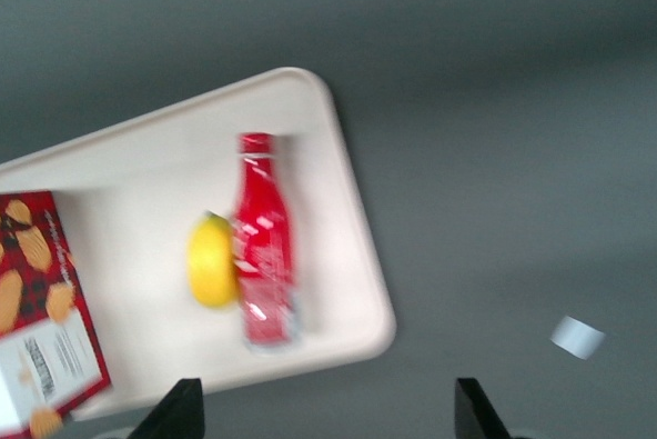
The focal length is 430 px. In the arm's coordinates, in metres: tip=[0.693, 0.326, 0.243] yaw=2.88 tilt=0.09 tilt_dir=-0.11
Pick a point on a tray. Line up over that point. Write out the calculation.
Tray: pixel (364, 250)
Going straight down, the gripper lands at: (366, 259)
Gap right in the picture ≈ -0.002 m
Gap up in the picture ≈ 0.008 m
Picture right, in the arm's axes = (cos(yaw), sin(yaw)) = (cos(2.88), sin(2.88)) = (-0.966, 0.259)
Picture up, in the arm's axes = (-sin(yaw), cos(yaw)) = (-0.259, -0.966)
Move = gap right * picture right + gap up * picture up = -0.002 * (-0.966, 0.259) + 0.008 * (-0.259, -0.966) = (0.000, -0.008) m
New position = tip + move = (0.693, 0.326) + (0.000, -0.008) = (0.693, 0.318) m
Length of the move = sqrt(0.000^2 + (-0.008)^2) = 0.008 m
Already lined up (within 0.02 m)? 0.008 < 0.02, so yes
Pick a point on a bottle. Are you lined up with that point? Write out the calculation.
Bottle: pixel (262, 257)
Going straight down, the gripper lands at: (366, 259)
Gap right in the picture ≈ -0.085 m
Gap up in the picture ≈ 0.010 m
Picture right, in the arm's axes = (cos(yaw), sin(yaw)) = (cos(2.88), sin(2.88)) = (-0.966, 0.259)
Picture up, in the arm's axes = (-sin(yaw), cos(yaw)) = (-0.259, -0.966)
Move = gap right * picture right + gap up * picture up = -0.085 * (-0.966, 0.259) + 0.010 * (-0.259, -0.966) = (0.080, -0.032) m
New position = tip + move = (0.693, 0.326) + (0.080, -0.032) = (0.773, 0.294) m
Length of the move = sqrt(0.080^2 + (-0.032)^2) = 0.086 m
Lined up (within 0.02 m)? 0.086 >= 0.02, so no
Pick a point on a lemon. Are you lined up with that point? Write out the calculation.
Lemon: pixel (212, 260)
Going straight down, the gripper lands at: (366, 259)
Gap right in the picture ≈ -0.127 m
Gap up in the picture ≈ 0.007 m
Picture right, in the arm's axes = (cos(yaw), sin(yaw)) = (cos(2.88), sin(2.88)) = (-0.966, 0.259)
Picture up, in the arm's axes = (-sin(yaw), cos(yaw)) = (-0.259, -0.966)
Move = gap right * picture right + gap up * picture up = -0.127 * (-0.966, 0.259) + 0.007 * (-0.259, -0.966) = (0.121, -0.040) m
New position = tip + move = (0.693, 0.326) + (0.121, -0.040) = (0.814, 0.286) m
Length of the move = sqrt(0.121^2 + (-0.040)^2) = 0.127 m
Lined up (within 0.02 m)? 0.127 >= 0.02, so no
